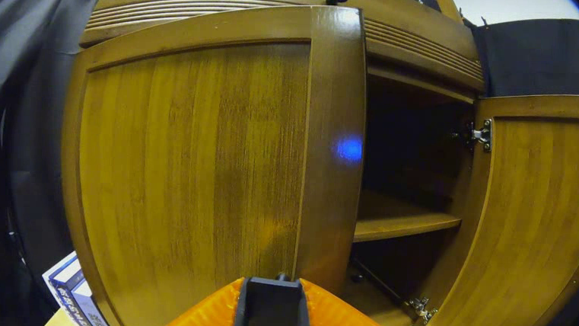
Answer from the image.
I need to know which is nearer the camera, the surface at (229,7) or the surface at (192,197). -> The surface at (192,197)
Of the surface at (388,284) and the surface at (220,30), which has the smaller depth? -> The surface at (220,30)
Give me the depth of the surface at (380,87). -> 30.2 cm
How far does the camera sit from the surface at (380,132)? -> 53.6 cm
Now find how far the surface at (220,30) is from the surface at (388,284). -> 62.1 cm
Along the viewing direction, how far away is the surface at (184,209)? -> 15.0 cm
